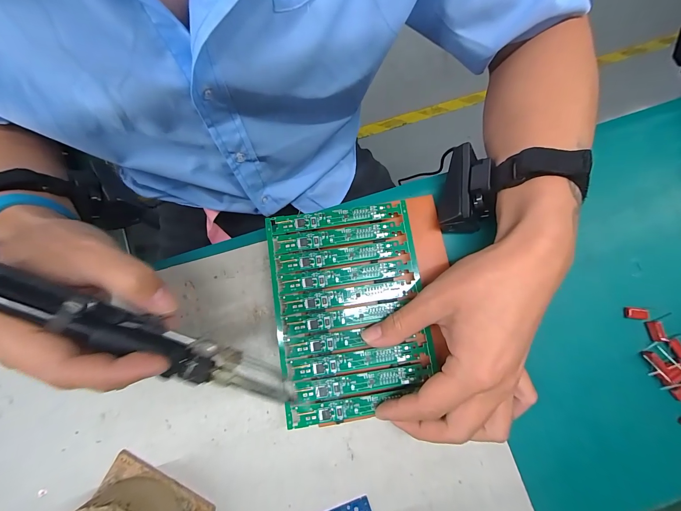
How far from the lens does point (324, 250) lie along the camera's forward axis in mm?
250

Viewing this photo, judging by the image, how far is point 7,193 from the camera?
0.207 m

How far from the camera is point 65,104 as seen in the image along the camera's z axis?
23.8 cm

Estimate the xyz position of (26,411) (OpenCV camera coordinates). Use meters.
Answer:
(-0.251, 0.125, 0.237)

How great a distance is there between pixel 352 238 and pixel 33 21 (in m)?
0.239

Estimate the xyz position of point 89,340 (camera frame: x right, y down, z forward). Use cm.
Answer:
(-13.3, 4.5, 15.7)

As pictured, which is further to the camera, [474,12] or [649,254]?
[649,254]

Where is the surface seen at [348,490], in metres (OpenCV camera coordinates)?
(0.006, 0.181, 0.228)

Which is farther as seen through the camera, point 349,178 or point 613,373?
point 349,178

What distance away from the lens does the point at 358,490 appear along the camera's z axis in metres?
0.228

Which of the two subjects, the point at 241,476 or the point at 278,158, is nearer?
the point at 241,476

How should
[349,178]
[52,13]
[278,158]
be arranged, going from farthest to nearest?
1. [349,178]
2. [278,158]
3. [52,13]

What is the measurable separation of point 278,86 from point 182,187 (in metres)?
0.225

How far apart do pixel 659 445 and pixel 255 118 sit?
0.448 meters

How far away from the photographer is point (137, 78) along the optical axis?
22.5 cm

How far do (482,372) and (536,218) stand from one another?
0.338ft

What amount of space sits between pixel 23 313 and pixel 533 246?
0.283 metres

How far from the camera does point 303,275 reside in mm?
246

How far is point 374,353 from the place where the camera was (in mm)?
236

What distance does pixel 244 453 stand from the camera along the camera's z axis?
0.233m

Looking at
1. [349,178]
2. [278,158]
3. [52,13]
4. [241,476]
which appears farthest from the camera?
[349,178]

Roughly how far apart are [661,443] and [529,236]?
21.0cm

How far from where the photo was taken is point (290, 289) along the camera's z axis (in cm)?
24.3
